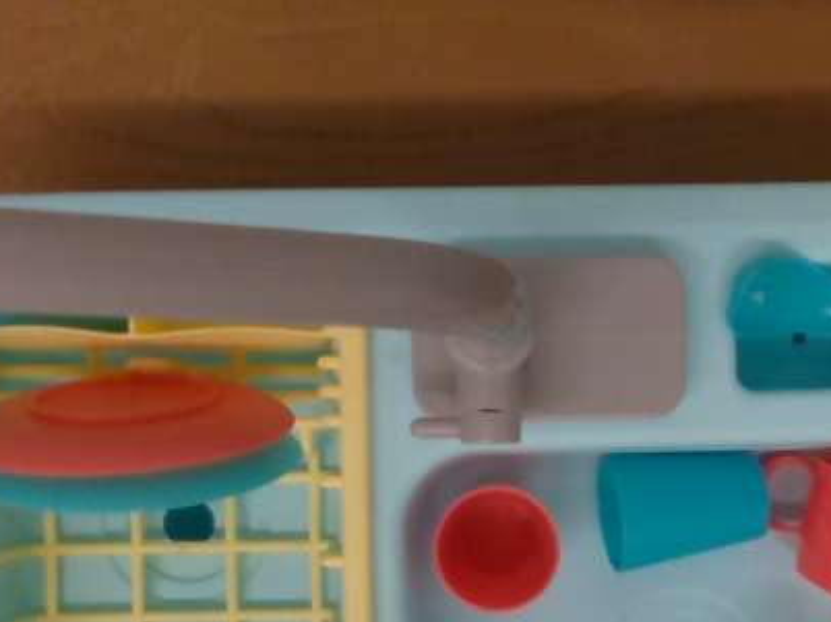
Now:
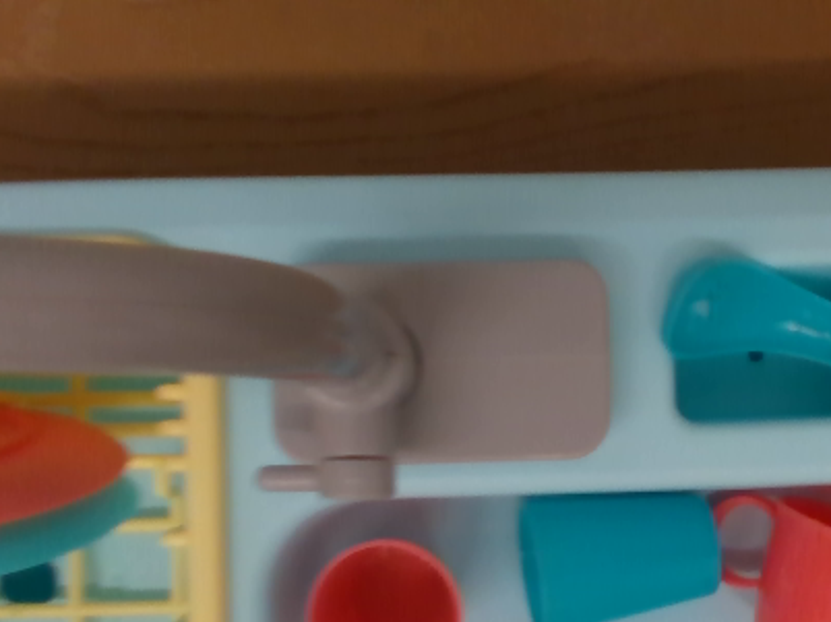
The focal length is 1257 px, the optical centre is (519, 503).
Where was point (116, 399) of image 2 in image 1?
[272, 371]
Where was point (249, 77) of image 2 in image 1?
[367, 101]
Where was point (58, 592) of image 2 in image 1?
[216, 532]
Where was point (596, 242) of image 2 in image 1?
[675, 242]
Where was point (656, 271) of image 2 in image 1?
[723, 266]
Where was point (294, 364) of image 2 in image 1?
[486, 331]
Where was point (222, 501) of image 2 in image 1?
[371, 451]
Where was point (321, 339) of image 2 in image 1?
[504, 313]
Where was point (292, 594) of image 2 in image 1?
[419, 530]
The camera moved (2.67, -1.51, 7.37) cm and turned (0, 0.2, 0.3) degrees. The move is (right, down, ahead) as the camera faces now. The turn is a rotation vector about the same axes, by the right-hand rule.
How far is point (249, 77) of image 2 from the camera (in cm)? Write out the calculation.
Match in image 1: (367, 101)
Lens distortion: small
With the camera's turn undone = (367, 101) rotated by (0, -0.2, -0.3) degrees = (360, 102)
Shift in x = 360 - 249 = 111 px
Pixels from centre = 360 - 519 = -159 px
Depth = (focal length * move right - pixels from centre * move ahead) / shift = (1257 * 2.67 - (-159) * 7.37) / 111 = (3356.19 - (-1171.83)) / 111 = 4528.02 / 111 = 40.8 cm
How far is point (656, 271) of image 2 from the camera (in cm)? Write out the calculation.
Match in image 1: (723, 266)
Lens distortion: small
With the camera's turn undone = (723, 266) rotated by (0, -0.2, -0.3) degrees = (717, 265)
Shift in x = 717 - 656 = 61 px
Pixels from centre = 717 - 519 = 198 px
Depth = (focal length * move right - pixels from centre * move ahead) / shift = (1257 * 2.67 - 198 * 7.37) / 61 = (3356.19 - 1459.26) / 61 = 1896.93 / 61 = 31.1 cm
